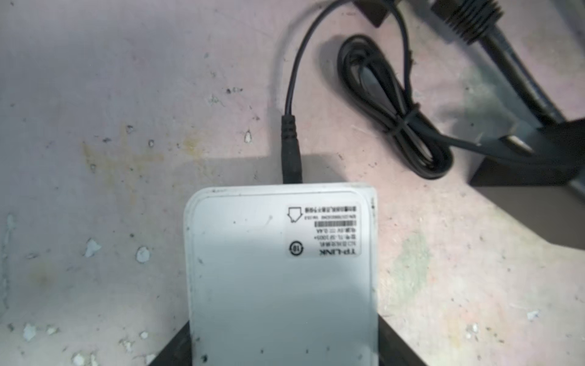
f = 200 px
**how far is the black power plug at (x=291, y=152) from the white switch at (x=282, y=269) in real life**
43 mm.

**Depth estimate for the spot at (x=174, y=75), please.**
91 mm.

**Guess how far the white switch at (x=282, y=269) is from the lens.**
74 mm.

**The spot at (x=288, y=180) — depth?**
86 mm.

